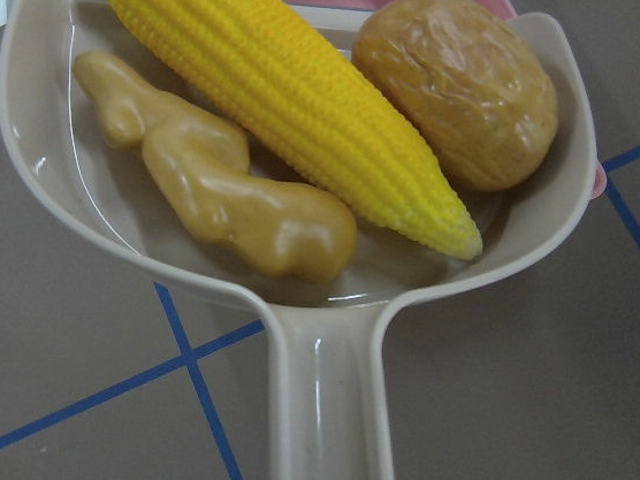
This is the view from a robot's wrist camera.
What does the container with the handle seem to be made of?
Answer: Smooth, glossy plastic
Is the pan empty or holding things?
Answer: The pan is holding three food-like items.
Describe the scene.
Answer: A pale, dustpan-like container with a handle holds a yellow corn cob, a brownish potato and a tan ginger root, which look like toy or model food. It is above a grey surface marked with crossing blue lines. Something pink shows at its edges.
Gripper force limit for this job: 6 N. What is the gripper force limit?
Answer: 6 N
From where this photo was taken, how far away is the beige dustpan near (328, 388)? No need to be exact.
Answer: 13 cm
